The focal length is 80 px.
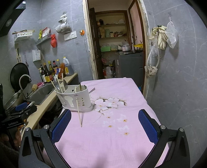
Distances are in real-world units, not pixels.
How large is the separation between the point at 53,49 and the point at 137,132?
1.235 meters

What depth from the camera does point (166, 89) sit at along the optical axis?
68.9 centimetres

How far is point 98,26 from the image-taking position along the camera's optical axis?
5.411 feet

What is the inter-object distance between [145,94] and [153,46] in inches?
28.50

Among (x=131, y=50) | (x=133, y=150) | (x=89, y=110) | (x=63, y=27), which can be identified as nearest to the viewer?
(x=133, y=150)

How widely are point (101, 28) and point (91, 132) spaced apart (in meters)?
2.262

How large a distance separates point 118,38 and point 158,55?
156.3 centimetres

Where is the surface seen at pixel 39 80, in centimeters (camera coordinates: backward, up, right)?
(-84.3, 9.0, -91.3)

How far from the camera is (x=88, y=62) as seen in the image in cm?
93.7

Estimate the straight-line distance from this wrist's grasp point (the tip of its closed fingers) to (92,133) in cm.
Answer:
20.9

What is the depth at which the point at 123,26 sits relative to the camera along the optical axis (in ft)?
5.519

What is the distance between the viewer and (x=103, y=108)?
15.54 inches

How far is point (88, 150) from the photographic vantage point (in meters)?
0.207

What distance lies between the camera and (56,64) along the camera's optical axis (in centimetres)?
94.9

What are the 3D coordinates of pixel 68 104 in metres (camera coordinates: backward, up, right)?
(-0.377, -0.091, -0.185)

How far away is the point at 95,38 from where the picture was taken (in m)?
1.479

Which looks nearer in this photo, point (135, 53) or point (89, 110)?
point (89, 110)

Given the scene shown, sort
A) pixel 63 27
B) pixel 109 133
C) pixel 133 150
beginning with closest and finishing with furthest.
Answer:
pixel 133 150 < pixel 109 133 < pixel 63 27

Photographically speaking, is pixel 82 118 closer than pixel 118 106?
Yes

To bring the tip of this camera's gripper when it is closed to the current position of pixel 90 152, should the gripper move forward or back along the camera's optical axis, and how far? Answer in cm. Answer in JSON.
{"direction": "forward", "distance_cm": 7.0}

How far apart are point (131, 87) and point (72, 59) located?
79.3cm

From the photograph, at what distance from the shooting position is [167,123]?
60.3cm

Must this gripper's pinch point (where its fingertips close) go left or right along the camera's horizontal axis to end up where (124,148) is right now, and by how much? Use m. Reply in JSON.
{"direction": "right", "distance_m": 0.069}

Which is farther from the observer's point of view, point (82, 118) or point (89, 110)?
point (89, 110)

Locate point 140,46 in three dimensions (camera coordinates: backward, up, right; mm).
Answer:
(-1161, 729, 640)

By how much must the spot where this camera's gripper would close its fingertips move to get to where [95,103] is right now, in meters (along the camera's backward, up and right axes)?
(-0.315, -0.055, -0.052)

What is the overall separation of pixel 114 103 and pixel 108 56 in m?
1.891
